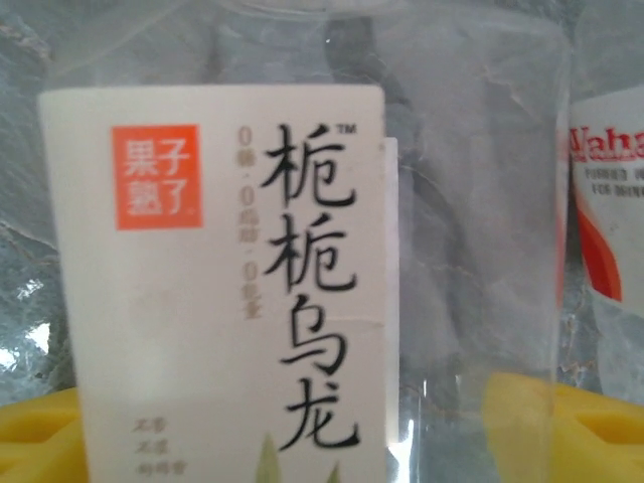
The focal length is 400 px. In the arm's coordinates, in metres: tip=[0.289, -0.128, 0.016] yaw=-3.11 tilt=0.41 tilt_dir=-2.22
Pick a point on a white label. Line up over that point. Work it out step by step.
White label: pixel (607, 131)
Where the gripper would land: (314, 374)
Gap right in the image: about 0.065 m
Gap up in the image: about 0.060 m
Image right, in the arm's axes = (cos(yaw), sin(yaw)) = (cos(-3.11), sin(-3.11)) = (-1.000, -0.032)
Image up, in the arm's axes = (-sin(yaw), cos(yaw)) = (0.032, -1.000)
Move = gap right * image right + gap up * image up = 0.065 * (-1.000, -0.032) + 0.060 * (0.032, -1.000) = (-0.063, -0.062) m
New position = tip + move = (0.289, -0.128) + (-0.063, -0.062) = (0.226, -0.190) m
Distance to move = sqrt((-0.063)^2 + (-0.062)^2) = 0.088 m
Lined up before moving (within 0.02 m)? 0.088 >= 0.02, so no
